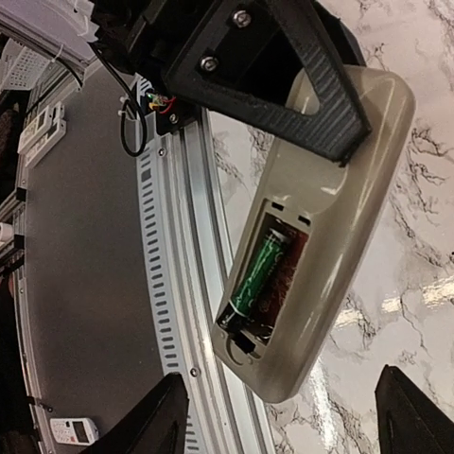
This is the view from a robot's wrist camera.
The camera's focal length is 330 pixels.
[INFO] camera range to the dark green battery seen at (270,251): 4.6 inches
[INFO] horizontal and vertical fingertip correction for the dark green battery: left by 0.2 inches, up by 1.1 inches
